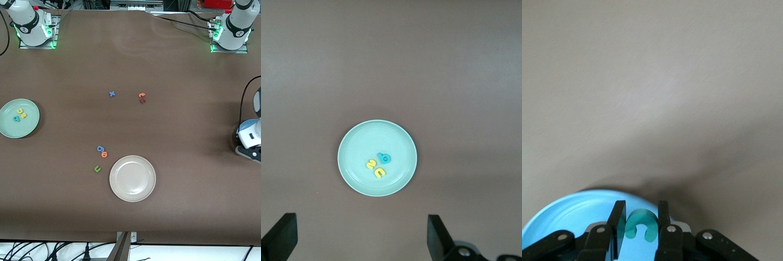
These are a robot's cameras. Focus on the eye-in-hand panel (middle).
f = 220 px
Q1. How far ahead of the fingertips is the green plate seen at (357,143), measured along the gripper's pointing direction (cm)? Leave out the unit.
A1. 40.6

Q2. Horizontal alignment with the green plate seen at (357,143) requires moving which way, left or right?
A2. left

